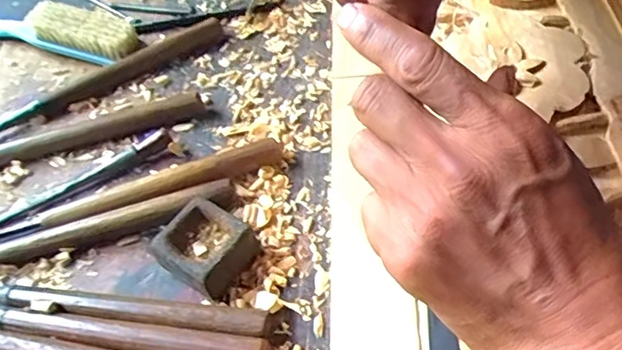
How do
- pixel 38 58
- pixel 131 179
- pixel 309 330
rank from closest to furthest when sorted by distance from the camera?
pixel 309 330 < pixel 131 179 < pixel 38 58

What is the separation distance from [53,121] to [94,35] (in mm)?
78

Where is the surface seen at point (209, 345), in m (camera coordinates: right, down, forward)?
(-0.054, 0.093, 0.306)

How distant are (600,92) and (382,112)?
0.193 meters

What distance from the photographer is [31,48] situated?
50.8 centimetres

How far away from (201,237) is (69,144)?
148mm

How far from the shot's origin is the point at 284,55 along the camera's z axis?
48.3 cm

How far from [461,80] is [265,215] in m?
0.196

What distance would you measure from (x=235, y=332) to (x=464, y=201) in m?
0.171

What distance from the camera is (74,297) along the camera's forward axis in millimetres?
340

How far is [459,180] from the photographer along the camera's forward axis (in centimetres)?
19.4

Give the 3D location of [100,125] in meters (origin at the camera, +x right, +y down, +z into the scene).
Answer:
(-0.155, -0.037, 0.436)

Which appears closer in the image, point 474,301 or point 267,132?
point 474,301

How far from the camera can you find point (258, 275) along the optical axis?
0.346 m

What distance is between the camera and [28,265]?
370 mm

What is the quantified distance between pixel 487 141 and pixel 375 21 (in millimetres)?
68

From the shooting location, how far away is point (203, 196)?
0.368 metres

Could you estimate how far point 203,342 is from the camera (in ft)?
1.010

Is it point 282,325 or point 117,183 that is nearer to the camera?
point 282,325

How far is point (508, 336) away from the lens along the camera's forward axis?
0.201 metres

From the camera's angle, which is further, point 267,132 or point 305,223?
point 267,132

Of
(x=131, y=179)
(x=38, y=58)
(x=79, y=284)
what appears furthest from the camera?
(x=38, y=58)

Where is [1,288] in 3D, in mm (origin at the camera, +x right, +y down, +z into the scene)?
(-185, 69, 356)
